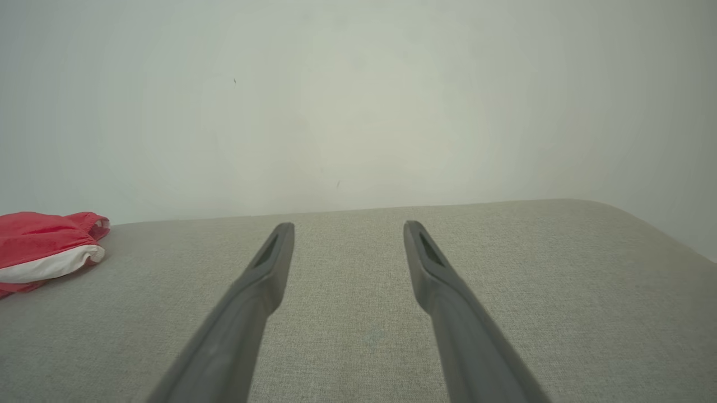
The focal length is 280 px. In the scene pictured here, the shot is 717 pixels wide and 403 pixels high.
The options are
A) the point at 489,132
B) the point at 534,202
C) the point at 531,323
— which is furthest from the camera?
the point at 489,132

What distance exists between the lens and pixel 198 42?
1.819 feet

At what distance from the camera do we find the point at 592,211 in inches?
16.47

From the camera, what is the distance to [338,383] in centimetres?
21.1

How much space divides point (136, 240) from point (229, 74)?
37.9cm

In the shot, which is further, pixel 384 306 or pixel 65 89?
pixel 65 89

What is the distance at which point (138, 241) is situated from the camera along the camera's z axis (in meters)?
0.461

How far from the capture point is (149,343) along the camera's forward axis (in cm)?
25.9

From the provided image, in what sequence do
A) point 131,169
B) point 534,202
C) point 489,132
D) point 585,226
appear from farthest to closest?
point 131,169 → point 489,132 → point 534,202 → point 585,226

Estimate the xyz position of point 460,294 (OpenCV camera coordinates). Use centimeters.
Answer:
(2.9, 2.0, 7.7)

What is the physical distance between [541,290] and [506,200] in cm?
40.3

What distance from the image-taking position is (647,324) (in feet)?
0.735

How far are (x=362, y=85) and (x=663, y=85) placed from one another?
1.905ft

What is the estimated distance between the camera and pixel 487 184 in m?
0.613

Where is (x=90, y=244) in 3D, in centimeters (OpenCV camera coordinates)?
(-40.2, 3.4, 39.7)

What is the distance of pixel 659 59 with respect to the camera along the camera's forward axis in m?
0.474

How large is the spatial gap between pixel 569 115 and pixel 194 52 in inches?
30.69

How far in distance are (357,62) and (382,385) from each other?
55.3cm

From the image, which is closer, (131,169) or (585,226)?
(585,226)

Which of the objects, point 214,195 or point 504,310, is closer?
point 504,310

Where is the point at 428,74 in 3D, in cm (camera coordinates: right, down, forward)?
(13.6, -29.1, 53.7)

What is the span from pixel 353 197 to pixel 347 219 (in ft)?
0.689

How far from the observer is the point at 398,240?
0.372 meters
